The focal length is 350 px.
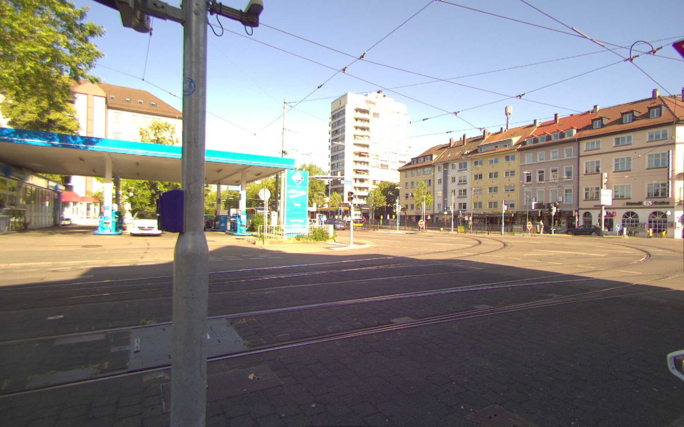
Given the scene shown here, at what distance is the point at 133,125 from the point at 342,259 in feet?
188

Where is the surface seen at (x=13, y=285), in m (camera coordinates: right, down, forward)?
(-6.14, 1.25, 6.49)

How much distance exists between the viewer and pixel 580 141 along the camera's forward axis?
5457 centimetres

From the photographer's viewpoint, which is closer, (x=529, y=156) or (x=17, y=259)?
(x=17, y=259)

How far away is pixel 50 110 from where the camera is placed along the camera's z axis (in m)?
43.6

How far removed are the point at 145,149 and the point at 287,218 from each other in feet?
29.0

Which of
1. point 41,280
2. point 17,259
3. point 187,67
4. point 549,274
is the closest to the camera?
point 187,67

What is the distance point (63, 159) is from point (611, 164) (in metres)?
64.1

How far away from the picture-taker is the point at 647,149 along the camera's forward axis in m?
47.2

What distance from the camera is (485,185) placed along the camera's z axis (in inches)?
2731

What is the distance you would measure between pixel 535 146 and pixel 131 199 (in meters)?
64.3

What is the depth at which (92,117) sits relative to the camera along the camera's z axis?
48548 mm

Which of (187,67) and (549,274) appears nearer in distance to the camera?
(187,67)

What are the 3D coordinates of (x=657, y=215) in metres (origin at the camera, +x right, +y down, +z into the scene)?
(41.36, -0.09, 46.41)

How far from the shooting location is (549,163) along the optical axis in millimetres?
58506

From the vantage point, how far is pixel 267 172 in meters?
28.1

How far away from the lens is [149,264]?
32.6ft

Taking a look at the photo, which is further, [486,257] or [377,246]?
[377,246]

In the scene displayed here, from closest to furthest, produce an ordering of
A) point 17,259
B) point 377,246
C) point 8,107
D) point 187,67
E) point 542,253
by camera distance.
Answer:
point 187,67 → point 17,259 → point 542,253 → point 377,246 → point 8,107

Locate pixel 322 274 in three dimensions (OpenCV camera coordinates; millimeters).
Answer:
(-516, 1305, 8186)

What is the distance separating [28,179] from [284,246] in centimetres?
2334

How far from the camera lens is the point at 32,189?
93.8ft

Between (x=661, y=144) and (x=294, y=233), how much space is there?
173 feet
